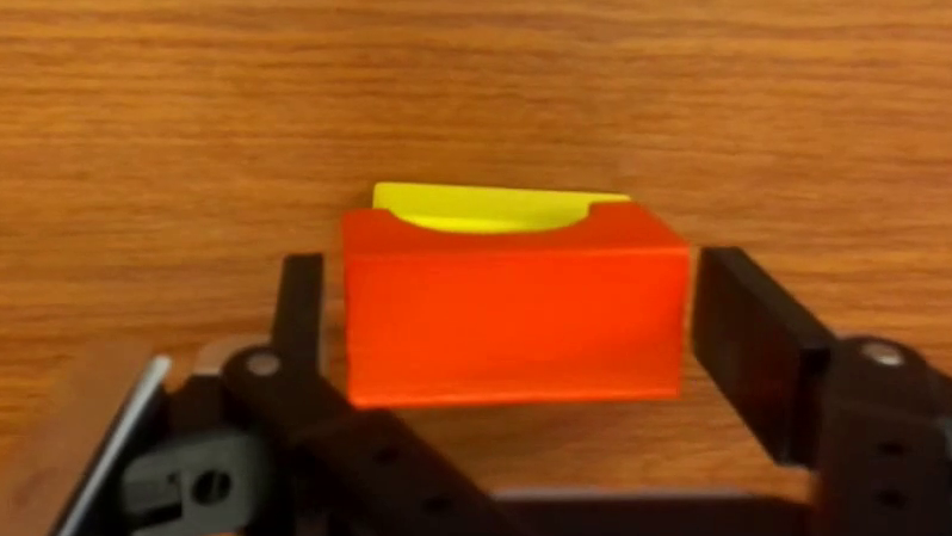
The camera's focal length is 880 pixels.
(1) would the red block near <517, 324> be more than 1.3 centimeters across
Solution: yes
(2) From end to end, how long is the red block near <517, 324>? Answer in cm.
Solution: About 6.0 centimeters, I think.
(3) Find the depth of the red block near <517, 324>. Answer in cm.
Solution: Somewhere near 15.4 centimeters.
